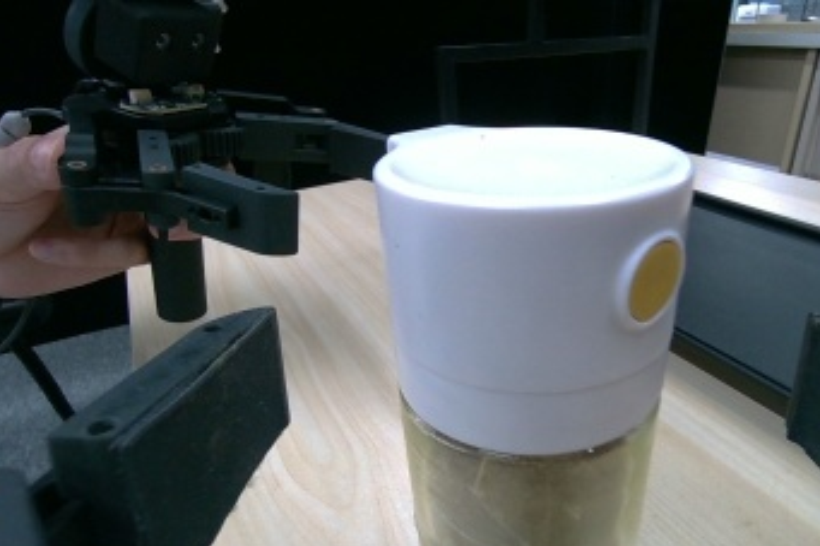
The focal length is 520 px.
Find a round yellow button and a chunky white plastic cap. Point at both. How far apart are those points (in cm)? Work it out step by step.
Round yellow button: pixel (660, 265), depth ~ 9.1 cm
Chunky white plastic cap: pixel (532, 215), depth ~ 8.1 cm
Difference in the image plane ~ 2.4 cm
Depth difference = 9.1 - 8.1 = 1.0 cm
Distance = sqrt(difference in the image plane**2 + depth difference**2) = sqrt(2.4**2 + 1.0**2) = 2.6 cm
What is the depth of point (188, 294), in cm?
28.1
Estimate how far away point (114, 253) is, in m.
0.263
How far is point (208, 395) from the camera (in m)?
0.070
